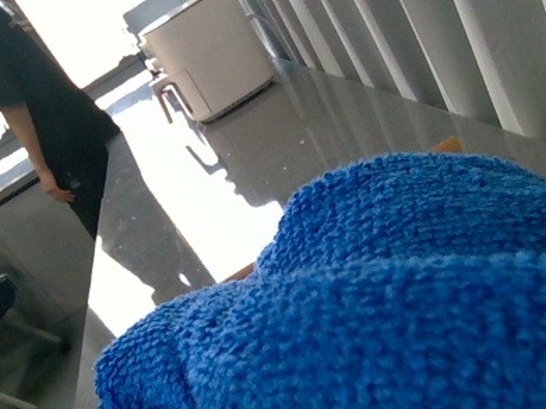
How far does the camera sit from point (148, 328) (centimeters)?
About 8.9cm from the camera.
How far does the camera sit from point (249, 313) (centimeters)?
About 6.9cm from the camera.
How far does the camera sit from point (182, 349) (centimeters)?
About 7.8cm from the camera.
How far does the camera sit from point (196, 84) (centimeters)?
About 141.4cm from the camera.
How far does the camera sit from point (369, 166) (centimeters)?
About 9.3cm from the camera.
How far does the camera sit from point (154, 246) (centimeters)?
About 97.6cm from the camera.
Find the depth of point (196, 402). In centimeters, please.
Roughly 7.2cm.
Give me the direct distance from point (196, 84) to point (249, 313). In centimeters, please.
Estimated: 139.4cm.
